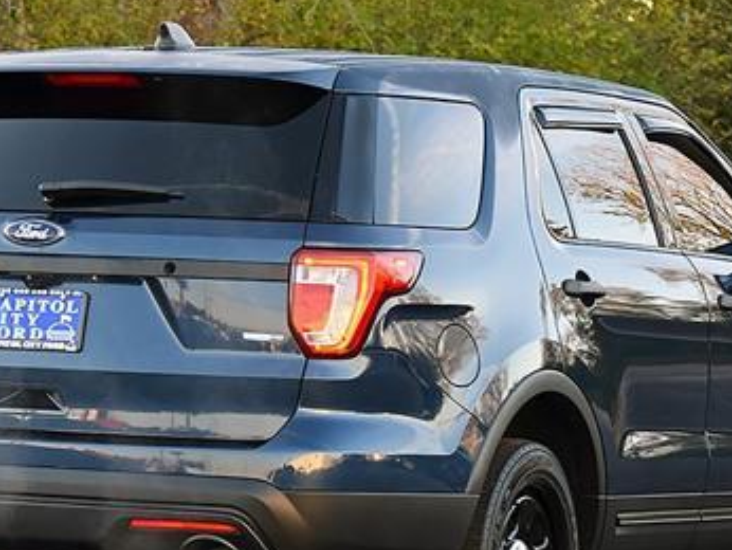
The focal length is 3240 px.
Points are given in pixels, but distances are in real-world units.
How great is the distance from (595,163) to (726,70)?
33258mm

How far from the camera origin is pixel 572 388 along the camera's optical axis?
8.90 m

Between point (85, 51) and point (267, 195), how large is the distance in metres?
0.82

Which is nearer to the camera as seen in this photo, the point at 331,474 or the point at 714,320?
the point at 331,474

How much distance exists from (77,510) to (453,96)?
1.62 meters

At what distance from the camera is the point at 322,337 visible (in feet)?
26.7

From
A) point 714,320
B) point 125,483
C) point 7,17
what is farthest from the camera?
point 7,17

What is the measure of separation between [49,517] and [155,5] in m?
33.0

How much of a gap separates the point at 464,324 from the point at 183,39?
3.86ft

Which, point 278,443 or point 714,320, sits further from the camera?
point 714,320

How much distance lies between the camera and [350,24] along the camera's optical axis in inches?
1595

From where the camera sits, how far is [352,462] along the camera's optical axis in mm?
8131

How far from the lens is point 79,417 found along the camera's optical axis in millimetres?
8169

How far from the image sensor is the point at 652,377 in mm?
9437

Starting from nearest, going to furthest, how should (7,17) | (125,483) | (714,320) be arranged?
(125,483) → (714,320) → (7,17)

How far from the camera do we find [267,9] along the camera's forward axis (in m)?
41.4

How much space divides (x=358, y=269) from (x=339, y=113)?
1.61ft

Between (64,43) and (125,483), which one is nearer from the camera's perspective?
(125,483)

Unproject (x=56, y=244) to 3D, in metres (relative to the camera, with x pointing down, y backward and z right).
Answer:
(-0.08, -8.31, -0.79)

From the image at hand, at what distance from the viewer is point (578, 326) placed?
8.99 m

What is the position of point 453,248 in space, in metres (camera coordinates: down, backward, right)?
(-0.07, -8.47, 0.23)

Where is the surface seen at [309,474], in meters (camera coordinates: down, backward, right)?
(0.50, -8.08, -0.14)

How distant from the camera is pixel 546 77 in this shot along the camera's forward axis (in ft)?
30.9
